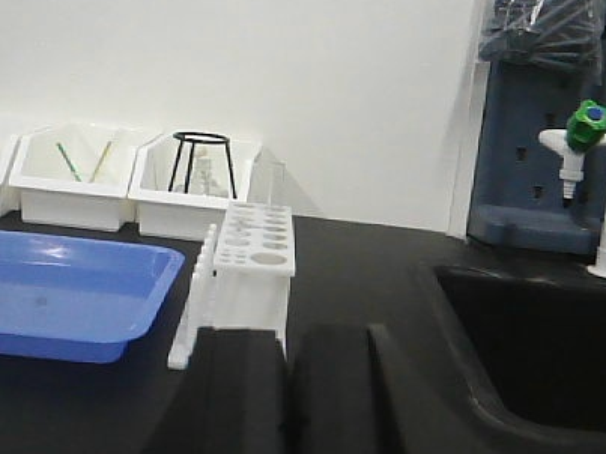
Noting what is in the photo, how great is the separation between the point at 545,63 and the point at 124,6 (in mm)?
634

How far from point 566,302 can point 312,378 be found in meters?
0.955

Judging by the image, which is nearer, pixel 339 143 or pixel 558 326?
pixel 558 326

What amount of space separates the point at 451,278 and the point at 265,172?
357mm

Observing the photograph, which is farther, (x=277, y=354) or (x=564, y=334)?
(x=564, y=334)

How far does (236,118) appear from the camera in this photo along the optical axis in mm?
1169

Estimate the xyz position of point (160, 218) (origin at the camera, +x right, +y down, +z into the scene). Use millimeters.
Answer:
(-188, -11, 981)

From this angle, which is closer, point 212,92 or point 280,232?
point 280,232

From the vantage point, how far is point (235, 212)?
2.514 ft

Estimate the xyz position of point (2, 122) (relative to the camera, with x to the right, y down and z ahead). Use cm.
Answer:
(-47.5, -16.5, 116.7)

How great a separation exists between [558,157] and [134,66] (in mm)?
668

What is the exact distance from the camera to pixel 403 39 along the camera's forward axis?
1.137 metres

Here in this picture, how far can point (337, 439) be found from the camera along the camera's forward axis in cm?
9.4

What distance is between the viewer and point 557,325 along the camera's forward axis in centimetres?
99.9

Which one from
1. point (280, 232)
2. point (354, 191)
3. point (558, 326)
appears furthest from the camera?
point (354, 191)

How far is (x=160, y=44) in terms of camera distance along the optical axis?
3.753 feet

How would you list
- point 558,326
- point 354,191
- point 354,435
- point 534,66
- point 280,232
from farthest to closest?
point 354,191, point 534,66, point 558,326, point 280,232, point 354,435

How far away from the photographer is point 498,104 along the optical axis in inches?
44.39

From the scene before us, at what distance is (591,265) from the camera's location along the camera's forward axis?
1.078 m

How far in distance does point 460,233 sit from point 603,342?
272 mm

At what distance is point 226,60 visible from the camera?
3.767 ft

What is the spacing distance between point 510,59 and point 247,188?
1.381ft

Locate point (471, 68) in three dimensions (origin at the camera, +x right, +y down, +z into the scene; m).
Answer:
(0.260, -0.245, 1.146)
